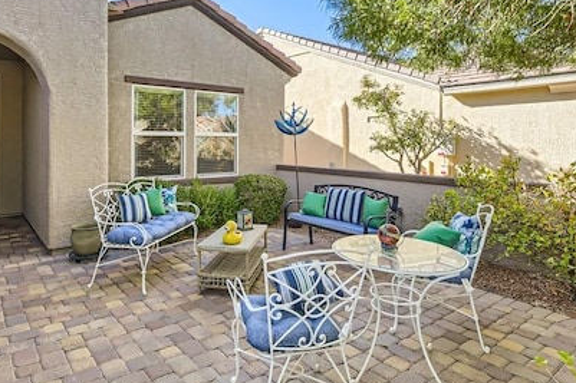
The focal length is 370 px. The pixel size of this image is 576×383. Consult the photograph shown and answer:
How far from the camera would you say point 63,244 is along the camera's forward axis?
235 inches

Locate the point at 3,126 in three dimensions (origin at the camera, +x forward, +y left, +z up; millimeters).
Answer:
(7585, 6339, 1448)

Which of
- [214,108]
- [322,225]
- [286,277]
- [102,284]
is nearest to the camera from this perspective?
[286,277]

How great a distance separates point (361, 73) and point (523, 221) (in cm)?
788

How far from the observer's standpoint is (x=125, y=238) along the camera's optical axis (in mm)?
4879

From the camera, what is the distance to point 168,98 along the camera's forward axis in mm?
7338

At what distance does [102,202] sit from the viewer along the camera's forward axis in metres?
6.23

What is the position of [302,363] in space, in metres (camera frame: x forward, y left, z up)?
(3.47, -0.10, -1.47)

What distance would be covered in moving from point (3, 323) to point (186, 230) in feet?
11.7

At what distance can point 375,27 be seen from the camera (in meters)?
3.71

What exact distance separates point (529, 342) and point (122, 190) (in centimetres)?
606

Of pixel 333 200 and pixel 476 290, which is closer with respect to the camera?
pixel 476 290

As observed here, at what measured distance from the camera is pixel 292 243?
7076mm

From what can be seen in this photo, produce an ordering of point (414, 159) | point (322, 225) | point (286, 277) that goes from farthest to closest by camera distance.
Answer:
point (414, 159) → point (322, 225) → point (286, 277)

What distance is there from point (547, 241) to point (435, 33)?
312cm

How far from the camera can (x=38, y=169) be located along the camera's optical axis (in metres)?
6.40

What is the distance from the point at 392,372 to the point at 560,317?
2460 millimetres

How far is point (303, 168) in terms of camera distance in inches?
348

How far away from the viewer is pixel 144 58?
6.73m

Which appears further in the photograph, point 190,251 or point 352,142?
point 352,142

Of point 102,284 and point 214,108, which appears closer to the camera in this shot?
point 102,284

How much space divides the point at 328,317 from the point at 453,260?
1.54 m

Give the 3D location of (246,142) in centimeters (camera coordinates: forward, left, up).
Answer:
(873, 104, 122)
